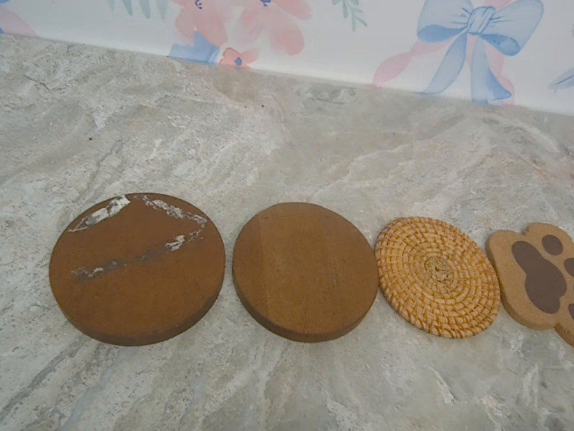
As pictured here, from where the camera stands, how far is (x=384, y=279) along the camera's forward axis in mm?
321

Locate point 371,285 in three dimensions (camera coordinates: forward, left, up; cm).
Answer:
(30.9, -6.3, -4.9)

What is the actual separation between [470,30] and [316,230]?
0.321 metres

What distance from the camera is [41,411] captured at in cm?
23.9

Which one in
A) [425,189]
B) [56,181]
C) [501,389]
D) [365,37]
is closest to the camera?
[501,389]

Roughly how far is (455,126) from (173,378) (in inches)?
15.12

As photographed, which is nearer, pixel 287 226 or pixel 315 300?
pixel 315 300

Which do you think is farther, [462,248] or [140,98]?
[140,98]

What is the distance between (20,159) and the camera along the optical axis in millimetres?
346

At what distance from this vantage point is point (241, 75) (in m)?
0.463

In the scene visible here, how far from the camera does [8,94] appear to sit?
0.388 metres

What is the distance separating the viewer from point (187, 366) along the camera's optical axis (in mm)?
264

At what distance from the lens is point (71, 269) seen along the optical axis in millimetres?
281

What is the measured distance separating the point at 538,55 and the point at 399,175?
0.270 meters

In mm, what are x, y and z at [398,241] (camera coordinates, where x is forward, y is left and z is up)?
(347, -93, -21)

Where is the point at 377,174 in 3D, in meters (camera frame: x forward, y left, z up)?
(0.403, -0.087, 0.035)

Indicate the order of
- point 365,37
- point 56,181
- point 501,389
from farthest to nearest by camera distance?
1. point 365,37
2. point 56,181
3. point 501,389

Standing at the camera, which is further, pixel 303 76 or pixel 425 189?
pixel 303 76

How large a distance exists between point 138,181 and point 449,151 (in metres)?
0.305

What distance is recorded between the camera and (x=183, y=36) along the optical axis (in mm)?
478

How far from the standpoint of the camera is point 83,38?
47.5 cm

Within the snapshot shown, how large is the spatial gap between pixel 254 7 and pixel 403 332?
0.343 metres

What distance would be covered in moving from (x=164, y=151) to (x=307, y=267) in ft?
0.524
